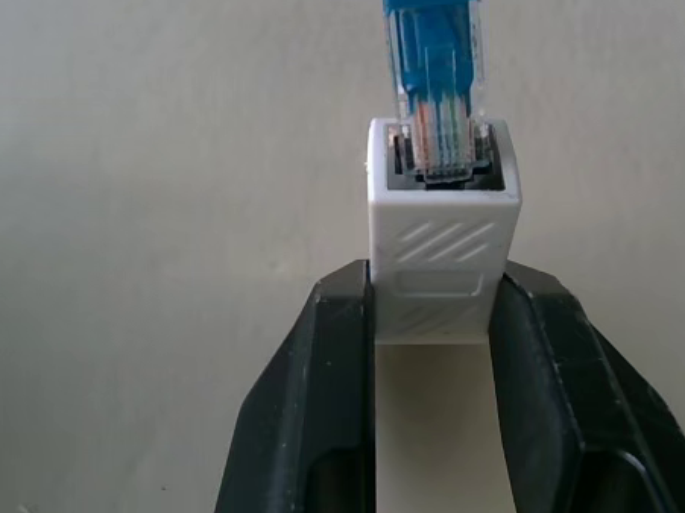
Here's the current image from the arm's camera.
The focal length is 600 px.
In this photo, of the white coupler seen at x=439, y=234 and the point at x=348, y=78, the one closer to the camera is the white coupler seen at x=439, y=234.
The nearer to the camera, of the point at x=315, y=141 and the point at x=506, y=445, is the point at x=506, y=445.
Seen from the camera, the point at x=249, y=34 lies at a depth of 126 mm.
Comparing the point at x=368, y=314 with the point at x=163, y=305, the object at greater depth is the point at x=163, y=305.
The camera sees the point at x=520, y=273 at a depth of 87 mm.
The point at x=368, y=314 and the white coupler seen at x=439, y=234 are 15 mm apart.
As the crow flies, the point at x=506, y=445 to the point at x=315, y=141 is 66 mm.
